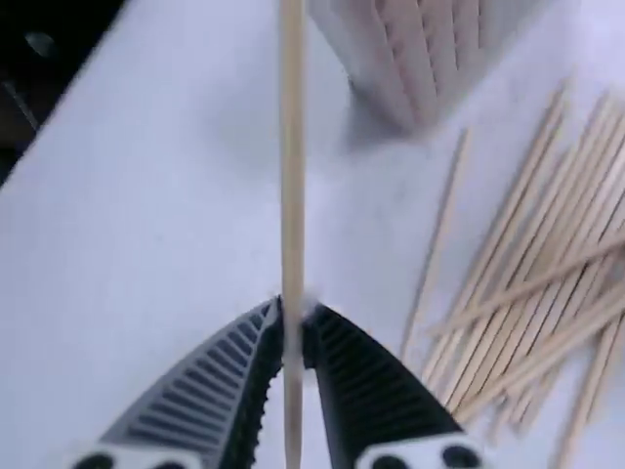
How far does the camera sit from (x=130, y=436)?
0.083m

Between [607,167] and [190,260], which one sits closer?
[607,167]

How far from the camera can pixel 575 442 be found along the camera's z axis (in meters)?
0.232

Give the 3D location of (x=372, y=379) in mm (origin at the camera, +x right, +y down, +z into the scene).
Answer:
(14, 33, 100)

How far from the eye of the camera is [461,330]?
261 millimetres

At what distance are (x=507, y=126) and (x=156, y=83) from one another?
0.265 metres

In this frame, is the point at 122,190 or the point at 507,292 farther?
the point at 122,190

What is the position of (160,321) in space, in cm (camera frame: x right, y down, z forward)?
(-11.3, 6.5, 33.0)

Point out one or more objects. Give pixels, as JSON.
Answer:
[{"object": "basket", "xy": [431, 60]}, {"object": "single chopstick", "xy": [291, 177]}]

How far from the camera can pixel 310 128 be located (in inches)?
11.89

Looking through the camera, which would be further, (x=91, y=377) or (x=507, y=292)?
(x=91, y=377)

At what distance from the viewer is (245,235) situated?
309 millimetres

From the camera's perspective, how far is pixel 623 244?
9.09 inches

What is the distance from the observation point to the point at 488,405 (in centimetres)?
24.8

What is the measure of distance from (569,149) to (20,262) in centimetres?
44.2

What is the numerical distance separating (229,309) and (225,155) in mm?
110

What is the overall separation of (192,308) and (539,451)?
233mm

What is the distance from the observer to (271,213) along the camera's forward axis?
304mm
